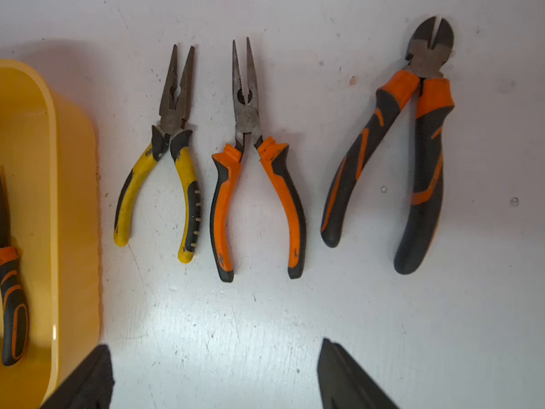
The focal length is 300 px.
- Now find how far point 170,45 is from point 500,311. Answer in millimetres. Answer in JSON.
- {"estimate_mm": 306}
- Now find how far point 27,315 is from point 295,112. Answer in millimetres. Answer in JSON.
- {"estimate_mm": 291}
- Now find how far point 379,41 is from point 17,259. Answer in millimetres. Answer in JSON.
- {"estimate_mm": 352}
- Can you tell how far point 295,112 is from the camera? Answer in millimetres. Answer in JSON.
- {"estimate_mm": 237}
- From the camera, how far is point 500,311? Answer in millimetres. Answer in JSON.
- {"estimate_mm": 231}
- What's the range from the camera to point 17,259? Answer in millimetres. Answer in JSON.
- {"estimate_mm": 247}
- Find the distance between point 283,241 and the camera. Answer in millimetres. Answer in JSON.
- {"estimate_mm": 238}
